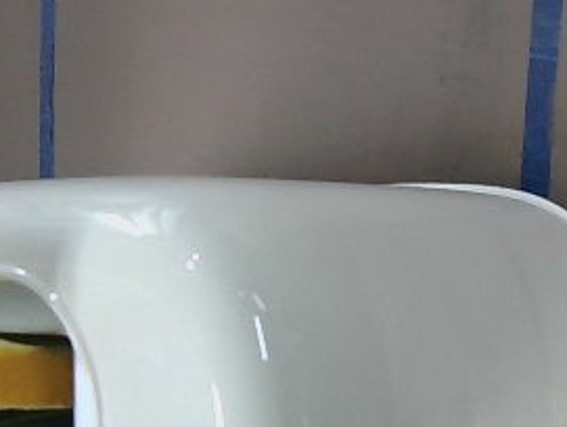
The camera is separated from the spot at pixel <440, 97> by 322mm.
The camera sees the spot at pixel <111, 216> at a depth of 188mm.
Measured point to point, the spot at pixel <111, 216> and the spot at pixel <440, 97> are 164mm apart.
The camera sees the spot at pixel <107, 283> at a depth of 185mm.
From the viewpoint of this photo, the spot at pixel <440, 80> is 322mm away.
The spot at pixel <262, 149> sits 376mm from the camera.
